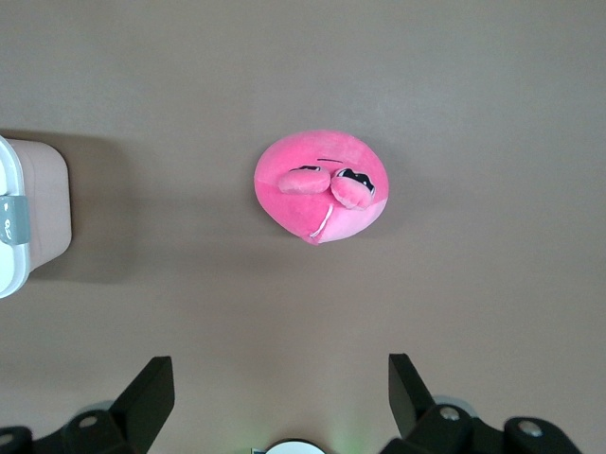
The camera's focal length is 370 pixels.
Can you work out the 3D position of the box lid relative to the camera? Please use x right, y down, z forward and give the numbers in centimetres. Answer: (-37.9, -3.6, 47.2)
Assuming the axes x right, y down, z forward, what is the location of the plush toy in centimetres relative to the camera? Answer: (1.7, -5.5, 41.9)
